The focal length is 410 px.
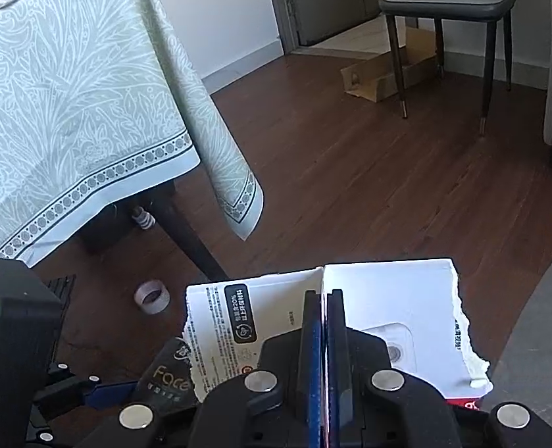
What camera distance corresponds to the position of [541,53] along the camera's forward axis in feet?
3.913

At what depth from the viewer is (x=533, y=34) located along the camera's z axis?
45.99 inches

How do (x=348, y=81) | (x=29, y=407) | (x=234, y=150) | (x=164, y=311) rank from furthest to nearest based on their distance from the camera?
(x=348, y=81) > (x=164, y=311) > (x=234, y=150) > (x=29, y=407)

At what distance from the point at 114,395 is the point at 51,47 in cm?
35.5

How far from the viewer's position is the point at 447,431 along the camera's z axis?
6.2 centimetres

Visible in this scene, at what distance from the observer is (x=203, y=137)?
20.38 inches

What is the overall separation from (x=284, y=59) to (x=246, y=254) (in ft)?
4.936

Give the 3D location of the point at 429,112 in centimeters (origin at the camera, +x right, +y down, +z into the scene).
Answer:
(54.4, -39.8, 133.1)

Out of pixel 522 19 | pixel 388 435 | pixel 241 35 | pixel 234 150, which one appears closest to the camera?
pixel 388 435

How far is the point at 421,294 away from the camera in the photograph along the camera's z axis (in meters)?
0.128

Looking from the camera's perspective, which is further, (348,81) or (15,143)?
(348,81)

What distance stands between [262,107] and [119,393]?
156.4 centimetres

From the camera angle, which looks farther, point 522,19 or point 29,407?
point 522,19

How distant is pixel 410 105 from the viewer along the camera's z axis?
4.600ft

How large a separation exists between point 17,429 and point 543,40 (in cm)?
169.1

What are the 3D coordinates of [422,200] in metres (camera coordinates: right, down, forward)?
(0.381, -0.059, 1.003)

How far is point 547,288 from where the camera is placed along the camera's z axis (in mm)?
170

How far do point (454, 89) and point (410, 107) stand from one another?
23.3cm

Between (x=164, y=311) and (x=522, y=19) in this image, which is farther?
(x=522, y=19)

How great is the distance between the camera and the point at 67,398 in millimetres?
214

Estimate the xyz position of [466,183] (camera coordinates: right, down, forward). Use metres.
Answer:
(0.513, -0.105, 1.006)

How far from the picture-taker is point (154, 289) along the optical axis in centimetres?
95.5

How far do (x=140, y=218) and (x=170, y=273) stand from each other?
242mm
